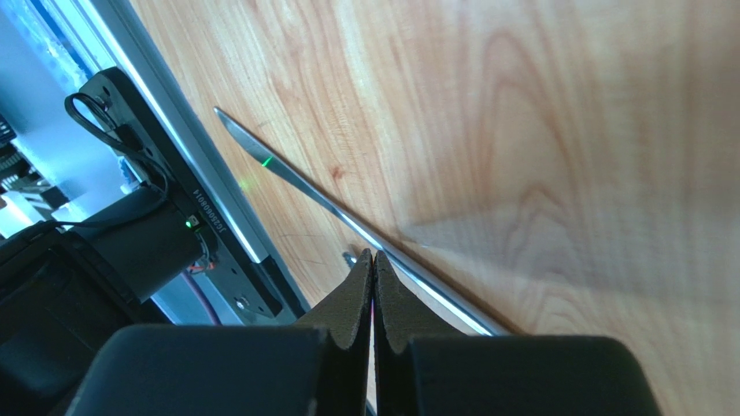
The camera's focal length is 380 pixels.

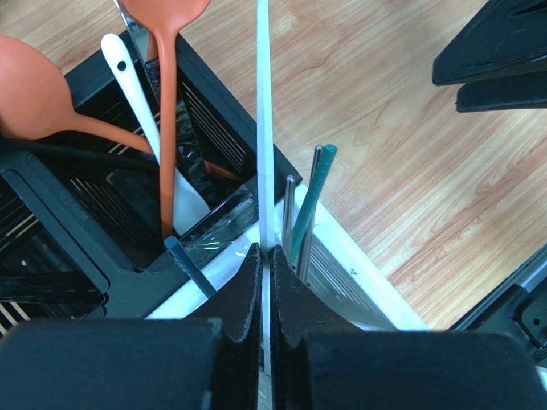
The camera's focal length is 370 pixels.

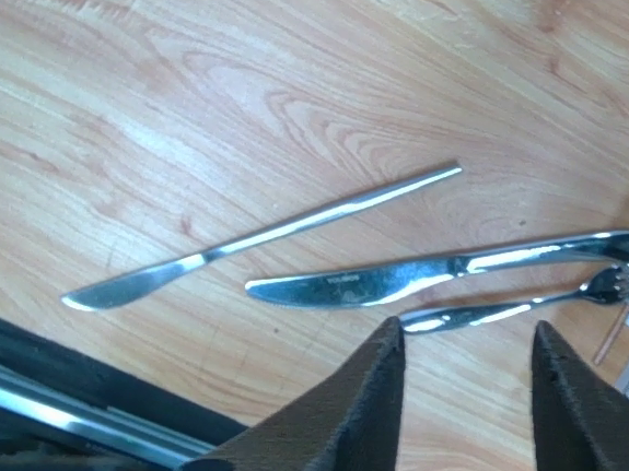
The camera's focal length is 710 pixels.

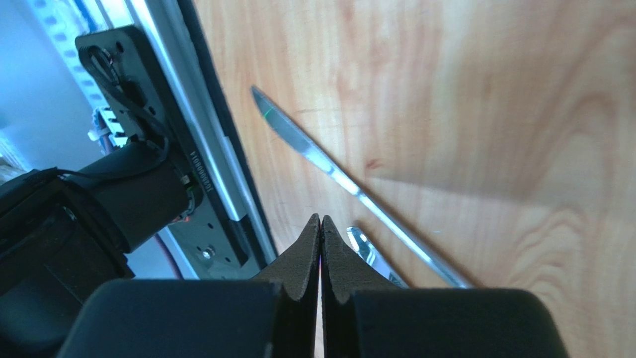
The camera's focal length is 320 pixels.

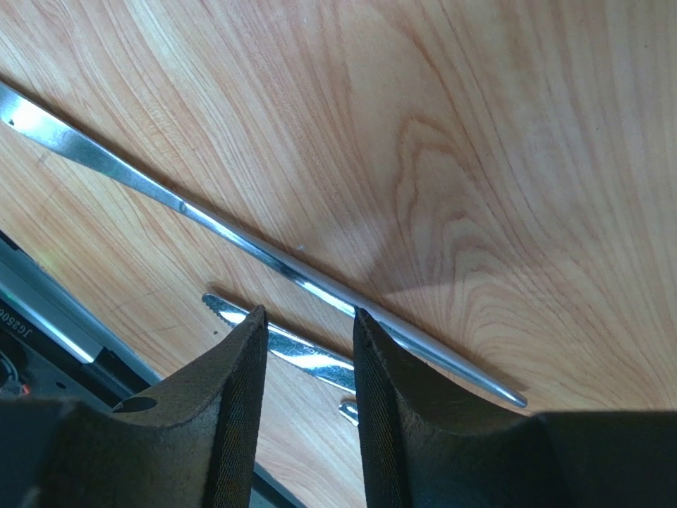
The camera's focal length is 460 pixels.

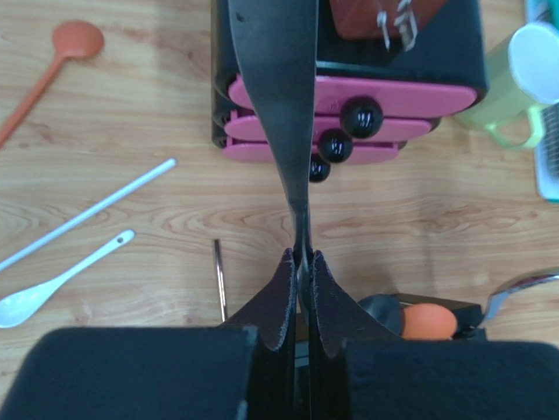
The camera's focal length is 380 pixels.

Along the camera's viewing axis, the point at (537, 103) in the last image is 35 centimeters out.
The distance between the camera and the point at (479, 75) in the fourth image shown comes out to 11 centimeters.
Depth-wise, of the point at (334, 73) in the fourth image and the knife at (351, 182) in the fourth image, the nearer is the point at (334, 73) in the fourth image.
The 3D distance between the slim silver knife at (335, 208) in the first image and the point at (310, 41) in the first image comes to 7 centimeters.
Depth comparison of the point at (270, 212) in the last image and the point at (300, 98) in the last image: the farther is the point at (270, 212) in the last image.
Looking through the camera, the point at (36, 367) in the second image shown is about 3 centimeters away.
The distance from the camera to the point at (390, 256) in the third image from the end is 19 centimeters.
